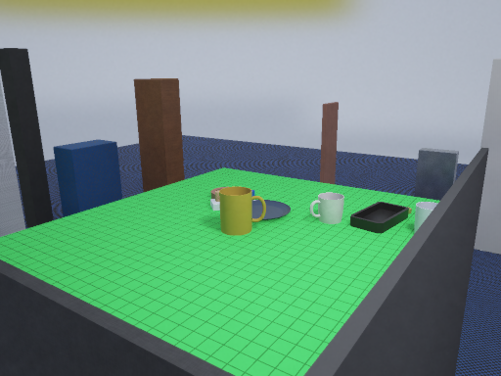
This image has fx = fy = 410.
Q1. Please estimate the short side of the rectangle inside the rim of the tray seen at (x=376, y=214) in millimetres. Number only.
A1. 84

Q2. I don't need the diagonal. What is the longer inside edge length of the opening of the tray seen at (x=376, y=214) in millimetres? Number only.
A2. 171

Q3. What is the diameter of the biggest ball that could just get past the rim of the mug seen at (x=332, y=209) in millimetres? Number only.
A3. 72

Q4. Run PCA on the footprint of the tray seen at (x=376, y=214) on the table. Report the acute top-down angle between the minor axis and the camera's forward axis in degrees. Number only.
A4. 46

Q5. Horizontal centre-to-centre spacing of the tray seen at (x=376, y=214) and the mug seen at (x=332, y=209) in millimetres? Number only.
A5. 145

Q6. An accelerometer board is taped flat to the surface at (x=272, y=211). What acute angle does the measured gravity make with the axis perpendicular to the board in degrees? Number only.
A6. 2

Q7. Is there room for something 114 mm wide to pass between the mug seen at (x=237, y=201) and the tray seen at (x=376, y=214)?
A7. Yes.

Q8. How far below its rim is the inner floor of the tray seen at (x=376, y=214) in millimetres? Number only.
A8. 21

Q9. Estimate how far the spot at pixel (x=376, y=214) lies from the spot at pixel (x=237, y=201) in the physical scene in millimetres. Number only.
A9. 446

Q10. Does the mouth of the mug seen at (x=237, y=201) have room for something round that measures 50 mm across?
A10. Yes.

